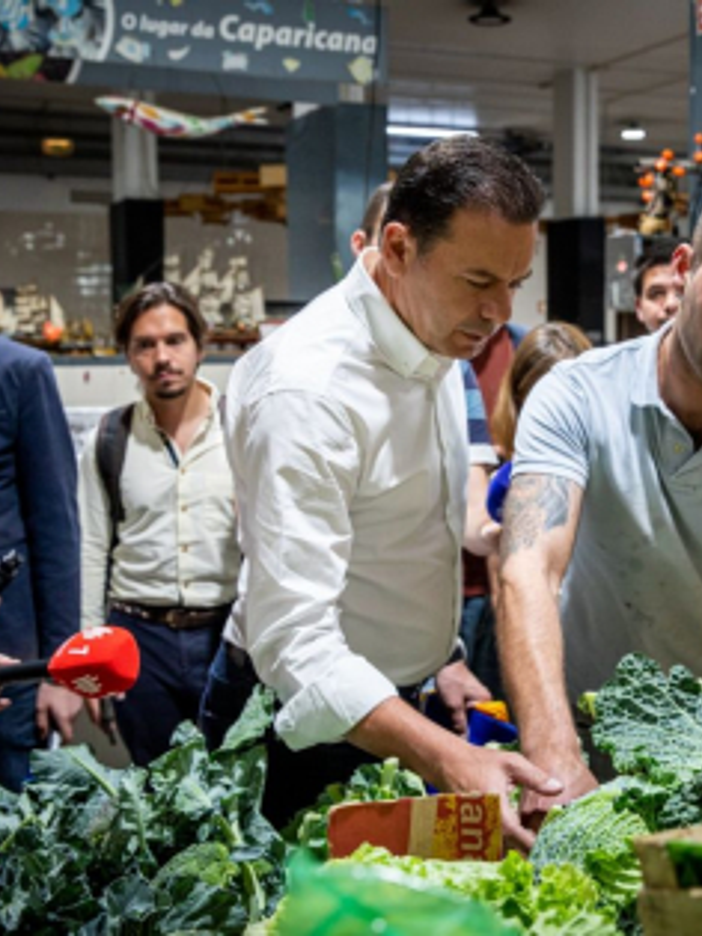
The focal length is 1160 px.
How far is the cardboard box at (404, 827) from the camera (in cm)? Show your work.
Edge pixels: (326, 827), (502, 827)
Actual size: about 18.6 cm
Size in the image = 502 - 326 = 176 px
Depth = focal length * actual size / size in the image = 1160 * 18.6 / 176 = 122.6 cm
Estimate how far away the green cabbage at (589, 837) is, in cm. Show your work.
Edge pixels: (616, 780), (616, 911)
Actual size: about 12.9 cm
Size in the image = 911 - 780 = 131 px
Depth = focal length * actual size / size in the image = 1160 * 12.9 / 131 = 114.2 cm
